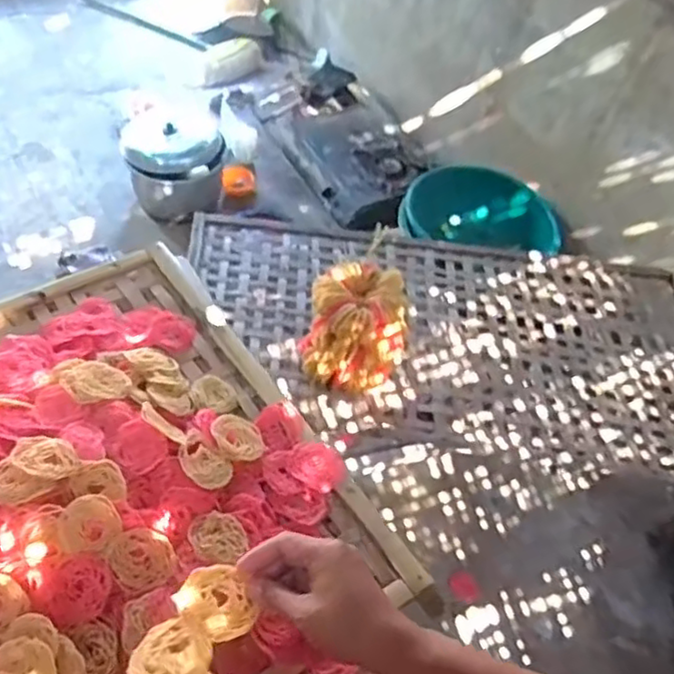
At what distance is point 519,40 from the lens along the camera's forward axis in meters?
2.192

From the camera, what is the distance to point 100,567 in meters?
0.609

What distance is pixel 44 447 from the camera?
0.657 m

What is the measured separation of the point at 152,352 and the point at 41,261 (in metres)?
1.413

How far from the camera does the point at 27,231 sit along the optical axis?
6.868ft

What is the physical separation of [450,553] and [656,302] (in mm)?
802

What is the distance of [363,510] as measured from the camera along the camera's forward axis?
0.751m

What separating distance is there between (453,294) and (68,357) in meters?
1.071

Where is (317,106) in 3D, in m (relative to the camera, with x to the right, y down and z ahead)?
(-0.095, -0.845, 2.635)

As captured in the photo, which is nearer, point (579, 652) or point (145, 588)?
point (145, 588)

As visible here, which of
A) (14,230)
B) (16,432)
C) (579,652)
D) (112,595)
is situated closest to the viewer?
(112,595)

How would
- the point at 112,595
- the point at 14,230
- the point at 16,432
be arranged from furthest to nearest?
the point at 14,230 → the point at 16,432 → the point at 112,595

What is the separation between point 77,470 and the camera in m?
0.652

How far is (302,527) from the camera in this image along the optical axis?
2.369 ft

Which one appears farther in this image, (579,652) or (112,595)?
(579,652)

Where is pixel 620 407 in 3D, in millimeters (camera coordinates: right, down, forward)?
(606, 165, 1549)

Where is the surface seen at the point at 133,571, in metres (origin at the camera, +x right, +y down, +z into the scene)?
(-0.204, 0.236, 0.618)

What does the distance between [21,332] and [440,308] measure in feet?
3.404

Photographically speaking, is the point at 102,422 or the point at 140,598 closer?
the point at 140,598

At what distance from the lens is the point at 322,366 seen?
1400mm

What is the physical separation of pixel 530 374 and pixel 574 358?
0.418 feet

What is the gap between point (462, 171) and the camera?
2.236 meters

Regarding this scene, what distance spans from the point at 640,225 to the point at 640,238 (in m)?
0.040
